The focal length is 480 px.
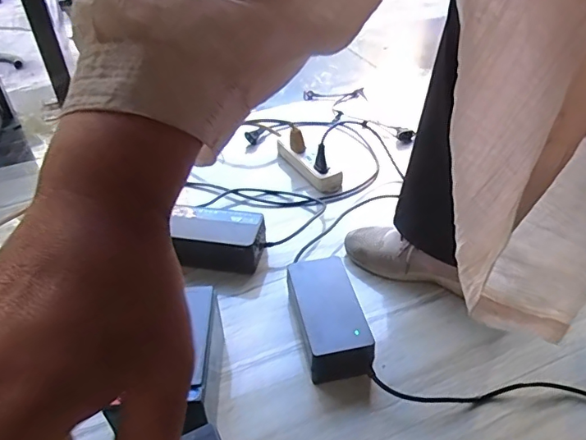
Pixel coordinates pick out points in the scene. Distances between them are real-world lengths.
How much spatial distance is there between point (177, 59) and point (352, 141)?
865 millimetres

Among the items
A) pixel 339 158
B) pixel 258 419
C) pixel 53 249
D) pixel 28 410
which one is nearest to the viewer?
pixel 28 410

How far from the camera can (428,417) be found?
1.794ft

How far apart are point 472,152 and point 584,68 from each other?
0.082 metres

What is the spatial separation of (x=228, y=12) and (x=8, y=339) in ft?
0.487

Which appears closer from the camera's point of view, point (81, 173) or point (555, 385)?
point (81, 173)

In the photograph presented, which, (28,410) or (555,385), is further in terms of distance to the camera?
(555,385)

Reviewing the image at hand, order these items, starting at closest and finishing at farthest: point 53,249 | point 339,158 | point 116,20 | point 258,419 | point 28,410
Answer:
point 28,410
point 53,249
point 116,20
point 258,419
point 339,158

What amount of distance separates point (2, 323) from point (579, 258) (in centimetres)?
47.6

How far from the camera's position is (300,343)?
2.067ft

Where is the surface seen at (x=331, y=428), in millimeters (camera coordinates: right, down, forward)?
(44, 233, 540)

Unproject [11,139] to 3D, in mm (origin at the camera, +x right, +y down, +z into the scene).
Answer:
(-637, -181, 1089)

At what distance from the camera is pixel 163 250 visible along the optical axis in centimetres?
18.2

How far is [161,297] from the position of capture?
0.174m

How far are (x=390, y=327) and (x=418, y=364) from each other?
0.064 metres

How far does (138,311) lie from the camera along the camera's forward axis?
0.168m

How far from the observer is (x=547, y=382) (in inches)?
22.91

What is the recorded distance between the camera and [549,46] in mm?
216

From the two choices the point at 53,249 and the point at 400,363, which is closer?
the point at 53,249

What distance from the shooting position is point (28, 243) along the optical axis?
0.566 ft

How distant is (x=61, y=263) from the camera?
165 millimetres

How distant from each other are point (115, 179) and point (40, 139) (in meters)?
1.076

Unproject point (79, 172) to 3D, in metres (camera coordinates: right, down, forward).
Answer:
(-0.080, -0.018, 0.179)
